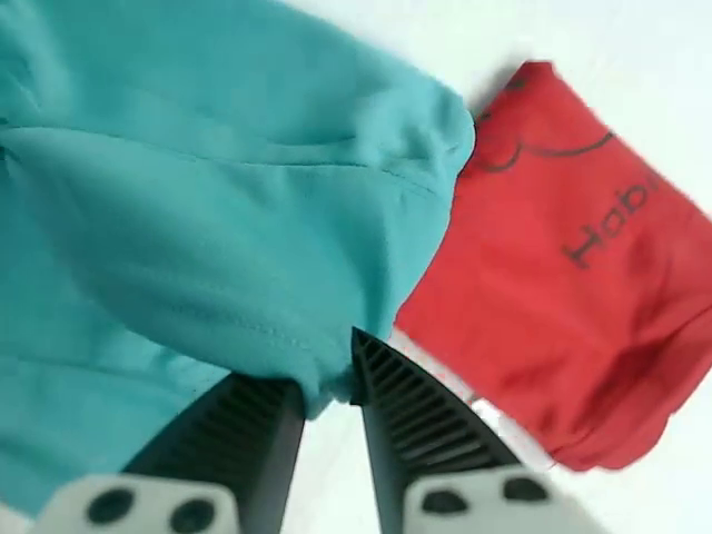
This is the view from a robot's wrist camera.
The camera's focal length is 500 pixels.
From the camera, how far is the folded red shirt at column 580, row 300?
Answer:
23.6cm.
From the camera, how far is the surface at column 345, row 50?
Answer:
19.9cm.
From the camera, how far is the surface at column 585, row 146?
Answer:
22.8cm.
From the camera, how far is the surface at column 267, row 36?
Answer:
19.5cm.
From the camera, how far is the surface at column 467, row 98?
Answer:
23.5cm.
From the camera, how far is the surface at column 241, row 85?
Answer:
19.3cm.
